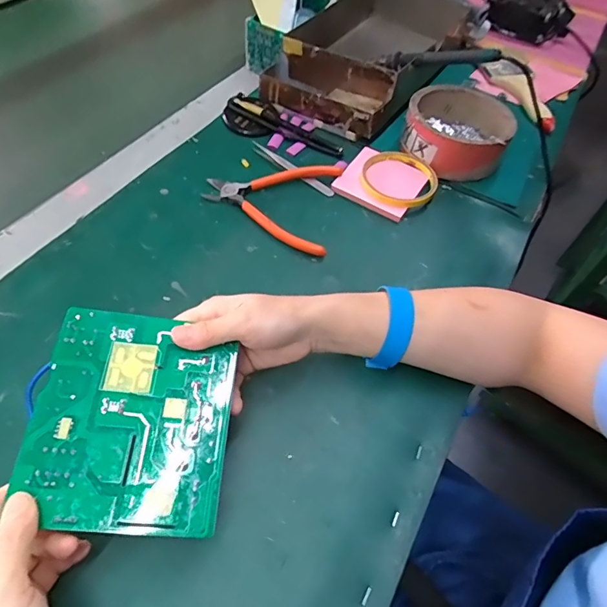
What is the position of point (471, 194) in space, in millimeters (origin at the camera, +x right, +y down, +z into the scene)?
(191, -124, 508)

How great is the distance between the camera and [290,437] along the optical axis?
0.332 meters

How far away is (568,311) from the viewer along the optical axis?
34.6cm

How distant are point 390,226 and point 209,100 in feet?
0.967

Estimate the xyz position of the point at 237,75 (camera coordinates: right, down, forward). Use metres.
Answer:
(-0.091, -0.316, 0.618)

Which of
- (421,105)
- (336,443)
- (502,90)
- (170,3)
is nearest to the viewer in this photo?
(336,443)

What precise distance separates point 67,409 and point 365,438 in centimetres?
20.4

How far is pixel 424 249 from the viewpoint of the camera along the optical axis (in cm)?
45.5

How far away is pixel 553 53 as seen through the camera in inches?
30.48

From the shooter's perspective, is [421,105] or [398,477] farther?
[421,105]

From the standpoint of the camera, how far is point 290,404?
0.349m

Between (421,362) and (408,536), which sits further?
(421,362)

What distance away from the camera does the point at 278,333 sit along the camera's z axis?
298 millimetres

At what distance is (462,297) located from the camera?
0.346 m

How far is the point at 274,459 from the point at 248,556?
64 mm

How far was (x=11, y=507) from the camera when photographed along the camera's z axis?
23.3 centimetres

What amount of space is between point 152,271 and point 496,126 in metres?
0.450

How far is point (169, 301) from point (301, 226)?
15.2 centimetres

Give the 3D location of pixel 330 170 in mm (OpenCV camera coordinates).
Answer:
(30, -147, 496)

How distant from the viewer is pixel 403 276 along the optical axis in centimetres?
44.1

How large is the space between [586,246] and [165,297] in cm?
125.0

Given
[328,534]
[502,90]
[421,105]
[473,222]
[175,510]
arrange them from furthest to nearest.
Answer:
[502,90]
[421,105]
[473,222]
[328,534]
[175,510]
